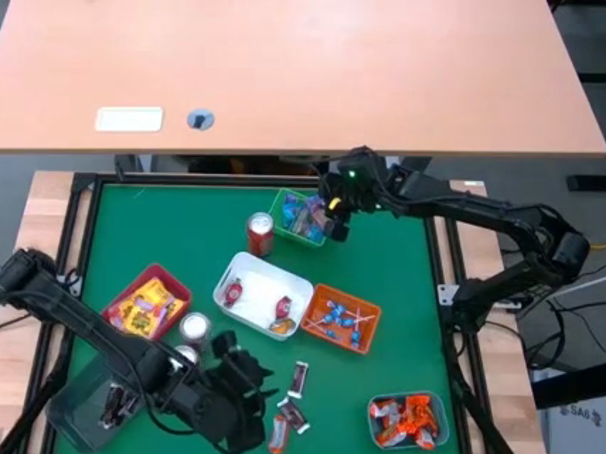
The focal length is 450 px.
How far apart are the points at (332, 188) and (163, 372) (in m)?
0.481
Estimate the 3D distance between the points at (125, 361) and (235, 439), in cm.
21.4
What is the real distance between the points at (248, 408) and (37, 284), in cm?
35.5
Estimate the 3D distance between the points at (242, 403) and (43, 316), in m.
0.460
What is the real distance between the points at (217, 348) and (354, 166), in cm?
39.8
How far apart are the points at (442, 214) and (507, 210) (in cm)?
10.0
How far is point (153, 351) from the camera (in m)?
0.617
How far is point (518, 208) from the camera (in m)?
0.691
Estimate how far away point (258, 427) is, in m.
0.672
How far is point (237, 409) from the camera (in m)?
0.699
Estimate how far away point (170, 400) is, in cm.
60.8
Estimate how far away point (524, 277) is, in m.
0.761
